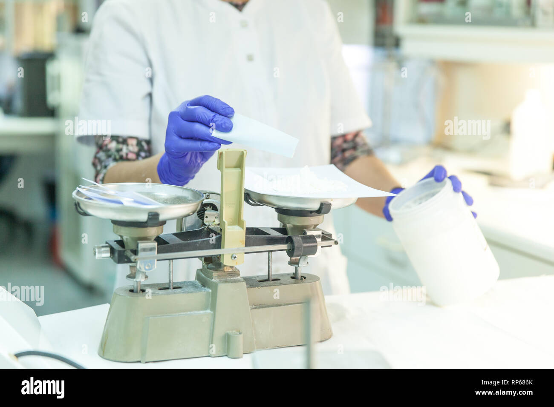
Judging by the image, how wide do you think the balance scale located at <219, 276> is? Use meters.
0.283

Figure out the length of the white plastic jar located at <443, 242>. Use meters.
0.169

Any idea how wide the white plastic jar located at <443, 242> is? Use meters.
0.101

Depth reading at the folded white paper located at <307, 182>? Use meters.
1.141

